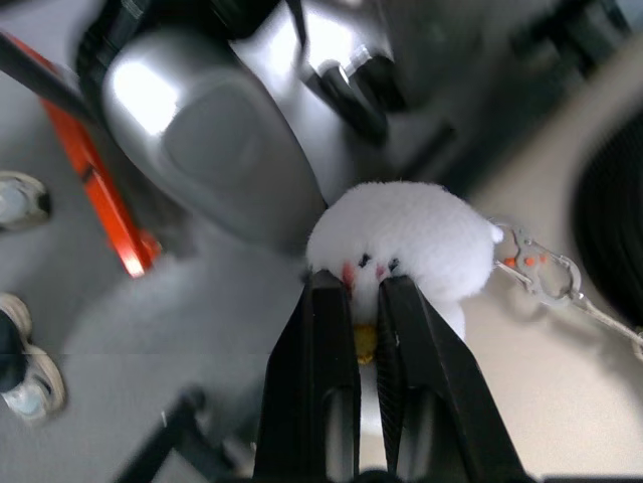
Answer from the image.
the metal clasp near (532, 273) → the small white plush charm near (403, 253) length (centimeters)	7.9
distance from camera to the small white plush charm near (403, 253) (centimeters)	8.9
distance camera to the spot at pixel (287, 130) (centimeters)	27.4
